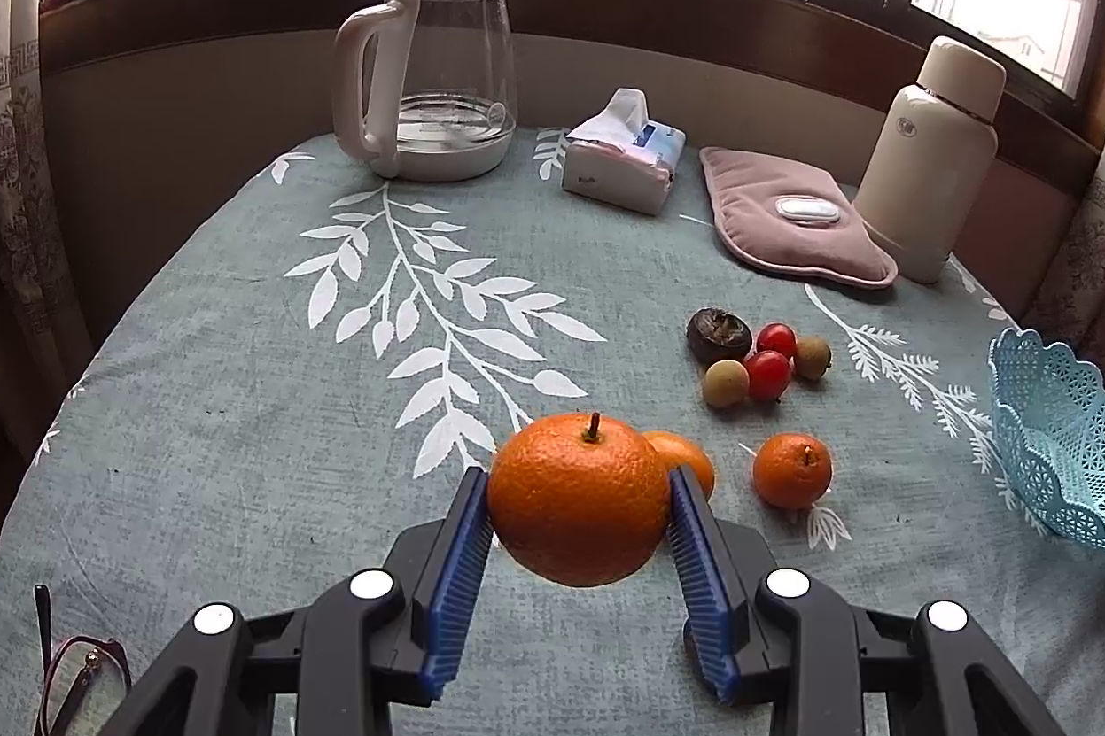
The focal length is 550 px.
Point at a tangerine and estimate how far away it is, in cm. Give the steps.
Position in the image: (577, 490)
Edge pixels: (487, 499), (669, 499)
Size in the image = 669 - 487 = 182 px
Actual size: about 3.7 cm
Depth = focal length * actual size / size in the image = 550 * 3.7 / 182 = 11.2 cm
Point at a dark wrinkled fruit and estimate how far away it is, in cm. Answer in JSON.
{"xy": [719, 334], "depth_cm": 32.4}
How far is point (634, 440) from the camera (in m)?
0.115
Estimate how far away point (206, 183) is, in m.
0.645
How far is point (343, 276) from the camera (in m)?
0.330
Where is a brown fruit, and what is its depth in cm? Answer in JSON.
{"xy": [813, 350], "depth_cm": 32.7}
